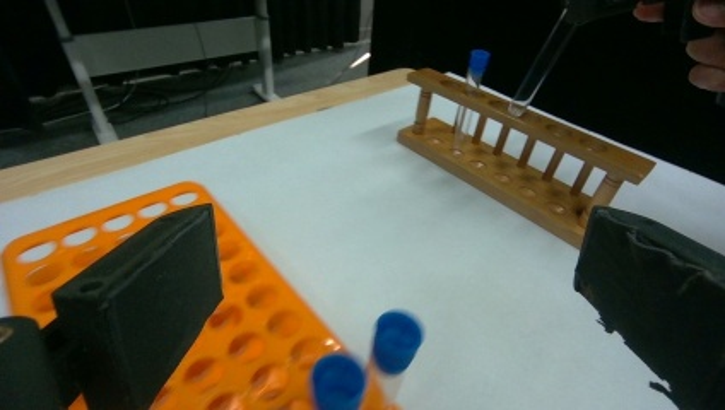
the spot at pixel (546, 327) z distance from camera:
26.8 centimeters
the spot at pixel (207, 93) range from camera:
190.8 centimeters
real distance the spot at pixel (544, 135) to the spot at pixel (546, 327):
15.9 centimeters
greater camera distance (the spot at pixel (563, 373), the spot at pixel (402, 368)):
the spot at pixel (563, 373)
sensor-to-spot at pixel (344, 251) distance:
31.0 centimeters
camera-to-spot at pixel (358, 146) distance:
44.0 centimeters
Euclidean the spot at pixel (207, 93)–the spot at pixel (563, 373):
202.7 centimeters
